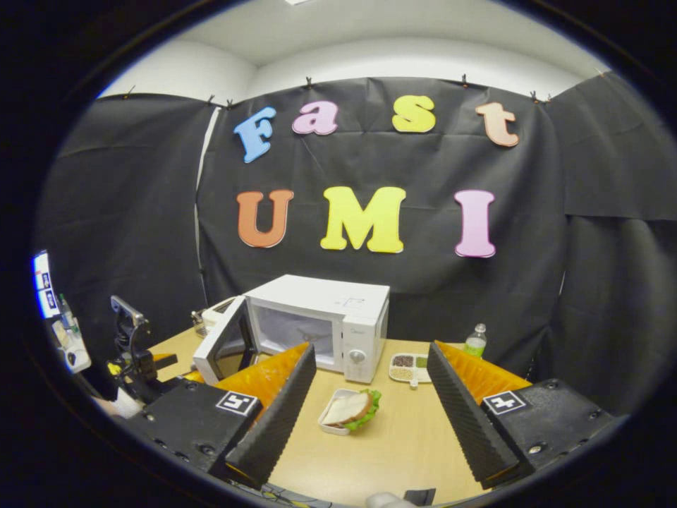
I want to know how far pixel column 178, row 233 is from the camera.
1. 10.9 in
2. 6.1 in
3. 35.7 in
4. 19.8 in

3. 35.7 in

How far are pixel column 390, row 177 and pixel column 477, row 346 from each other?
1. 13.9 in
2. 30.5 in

2. 30.5 in

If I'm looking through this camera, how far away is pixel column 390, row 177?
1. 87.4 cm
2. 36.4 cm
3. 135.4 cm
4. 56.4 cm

1. 87.4 cm

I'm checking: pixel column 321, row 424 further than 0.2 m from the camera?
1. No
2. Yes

2. Yes

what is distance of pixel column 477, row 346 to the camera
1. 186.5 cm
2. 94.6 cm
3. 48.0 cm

3. 48.0 cm

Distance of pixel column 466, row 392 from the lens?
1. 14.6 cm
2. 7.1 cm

2. 7.1 cm

